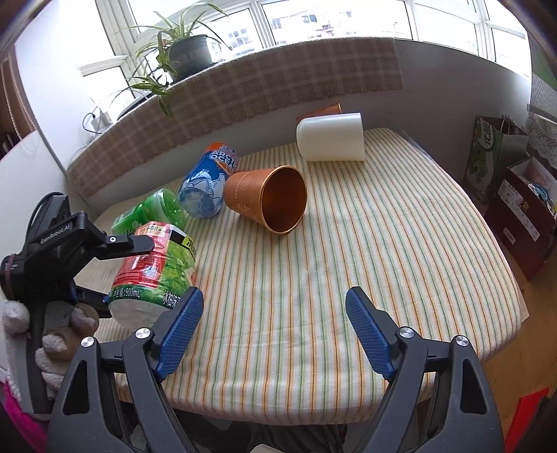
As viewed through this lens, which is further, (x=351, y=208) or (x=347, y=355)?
(x=351, y=208)

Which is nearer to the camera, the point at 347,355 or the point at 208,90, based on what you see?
the point at 347,355

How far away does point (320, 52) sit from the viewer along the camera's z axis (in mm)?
288

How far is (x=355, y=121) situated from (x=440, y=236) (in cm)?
17.8

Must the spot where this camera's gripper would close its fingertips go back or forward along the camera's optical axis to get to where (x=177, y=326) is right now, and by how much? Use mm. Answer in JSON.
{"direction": "back", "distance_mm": 53}

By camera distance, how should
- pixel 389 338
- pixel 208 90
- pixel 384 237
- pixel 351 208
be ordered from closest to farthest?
pixel 389 338
pixel 384 237
pixel 351 208
pixel 208 90

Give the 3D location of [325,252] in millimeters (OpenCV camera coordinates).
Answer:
(51, 20, 207)

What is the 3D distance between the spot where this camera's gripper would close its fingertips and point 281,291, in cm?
6.7

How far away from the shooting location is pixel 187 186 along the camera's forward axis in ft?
0.843

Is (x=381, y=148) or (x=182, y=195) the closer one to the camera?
(x=182, y=195)

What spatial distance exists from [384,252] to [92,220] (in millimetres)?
794

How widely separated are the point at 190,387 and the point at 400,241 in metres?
0.246

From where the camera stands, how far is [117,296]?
0.134 metres

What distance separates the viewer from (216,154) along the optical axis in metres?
0.309

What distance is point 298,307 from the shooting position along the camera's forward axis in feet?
0.582

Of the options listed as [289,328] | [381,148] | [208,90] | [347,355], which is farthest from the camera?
[208,90]

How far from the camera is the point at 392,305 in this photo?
0.152 m

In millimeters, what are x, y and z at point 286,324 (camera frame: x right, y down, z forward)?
(11, 78, 170)

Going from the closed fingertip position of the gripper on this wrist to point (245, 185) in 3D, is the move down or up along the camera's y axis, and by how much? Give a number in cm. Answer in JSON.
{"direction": "up", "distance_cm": 8.5}

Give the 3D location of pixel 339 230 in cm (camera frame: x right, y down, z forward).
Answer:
(7.0, -0.1, 22.0)

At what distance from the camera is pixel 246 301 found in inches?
7.68

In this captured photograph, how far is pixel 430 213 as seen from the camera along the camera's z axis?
0.196 m

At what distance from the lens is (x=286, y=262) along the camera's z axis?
0.214 meters

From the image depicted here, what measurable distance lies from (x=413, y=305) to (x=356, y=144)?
21.0cm

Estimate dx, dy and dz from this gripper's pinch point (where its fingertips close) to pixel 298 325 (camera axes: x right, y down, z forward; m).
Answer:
(0.019, 0.042, 0.037)

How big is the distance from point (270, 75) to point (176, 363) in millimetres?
431

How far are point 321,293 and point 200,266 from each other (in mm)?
144
